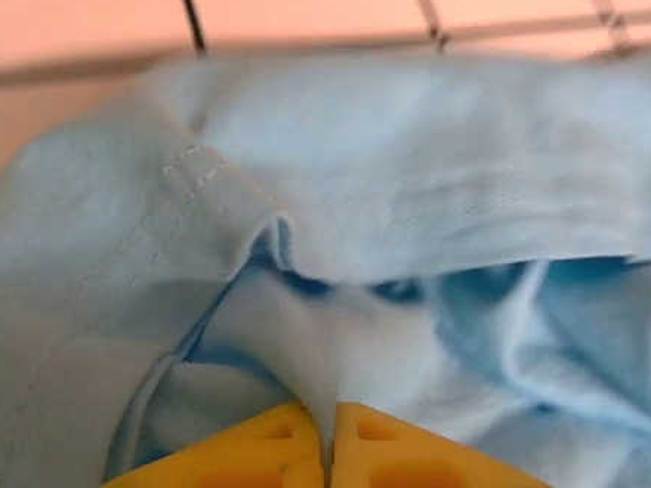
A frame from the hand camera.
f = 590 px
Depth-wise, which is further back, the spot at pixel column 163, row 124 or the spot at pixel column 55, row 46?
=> spot at pixel column 55, row 46
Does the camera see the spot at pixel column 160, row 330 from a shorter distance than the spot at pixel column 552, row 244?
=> Yes.
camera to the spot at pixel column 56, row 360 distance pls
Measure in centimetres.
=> 12.4
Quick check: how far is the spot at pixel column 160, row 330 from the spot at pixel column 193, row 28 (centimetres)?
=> 12.1
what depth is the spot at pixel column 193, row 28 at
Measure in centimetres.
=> 20.5
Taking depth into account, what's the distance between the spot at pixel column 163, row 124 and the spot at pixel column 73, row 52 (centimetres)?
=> 6.6
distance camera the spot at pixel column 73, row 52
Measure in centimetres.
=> 18.7
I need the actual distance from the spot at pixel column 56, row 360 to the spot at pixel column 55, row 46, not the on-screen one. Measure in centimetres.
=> 11.4
